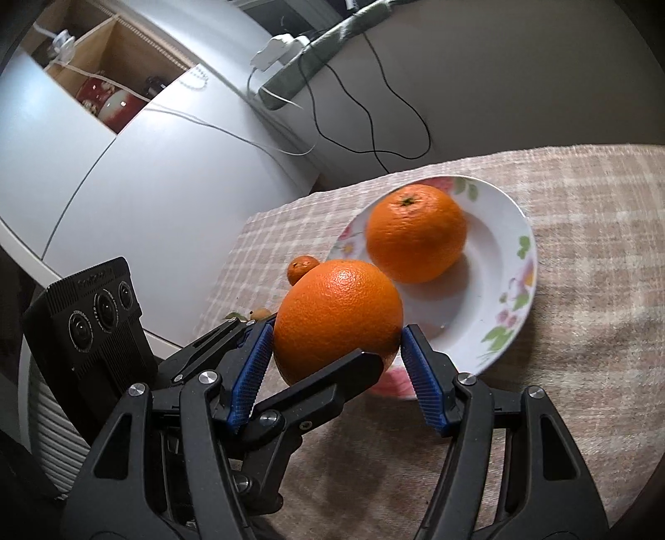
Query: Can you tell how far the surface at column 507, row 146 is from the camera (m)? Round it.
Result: 0.42 m.
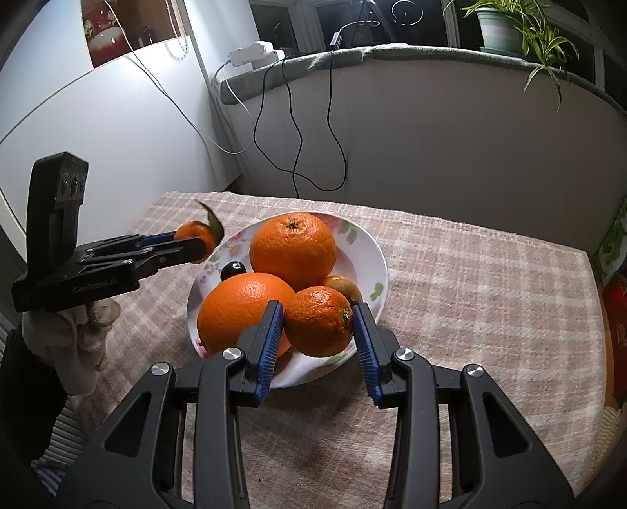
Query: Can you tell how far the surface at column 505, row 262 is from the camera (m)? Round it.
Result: 0.19 m.
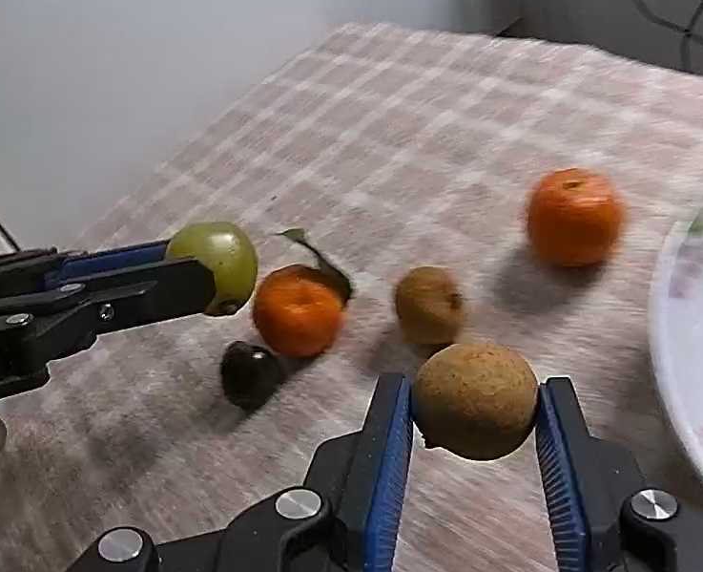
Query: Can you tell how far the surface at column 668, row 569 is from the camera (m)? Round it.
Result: 0.06 m.
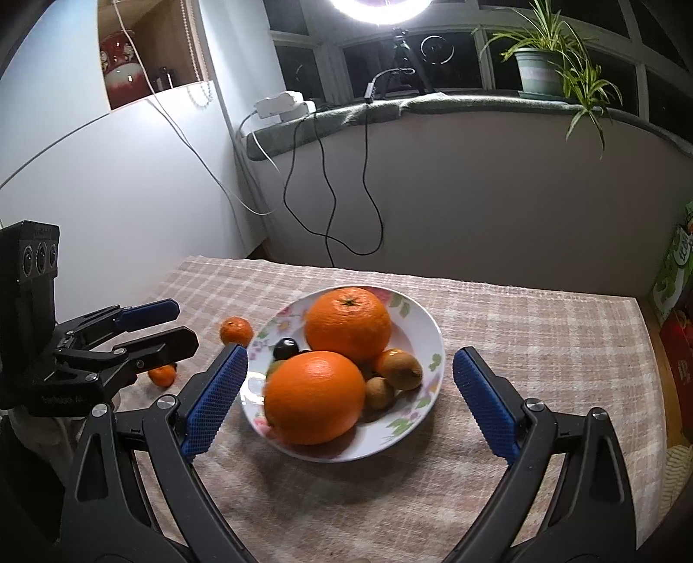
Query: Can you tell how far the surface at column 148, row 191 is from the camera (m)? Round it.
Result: 0.44 m.
